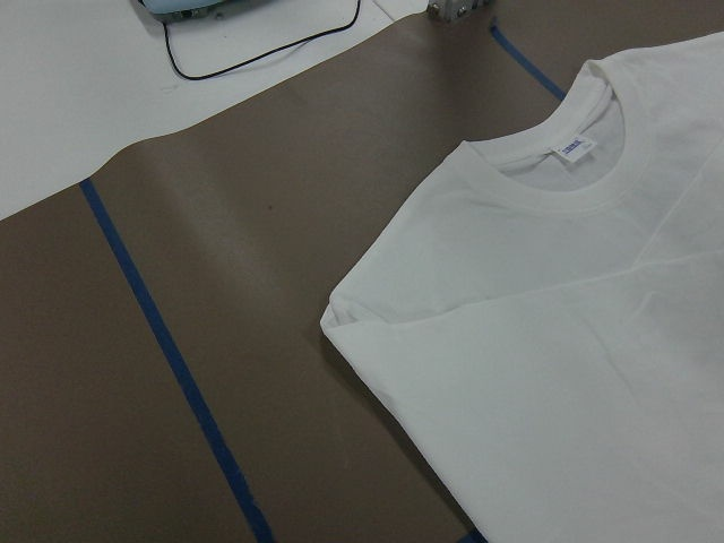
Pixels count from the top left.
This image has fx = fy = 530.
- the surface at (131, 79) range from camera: 64.9 centimetres
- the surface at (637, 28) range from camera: 51.3 centimetres
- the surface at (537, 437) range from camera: 34.5 centimetres
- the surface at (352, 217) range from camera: 42.7 centimetres
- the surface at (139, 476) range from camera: 34.3 centimetres
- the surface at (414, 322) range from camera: 38.4 centimetres
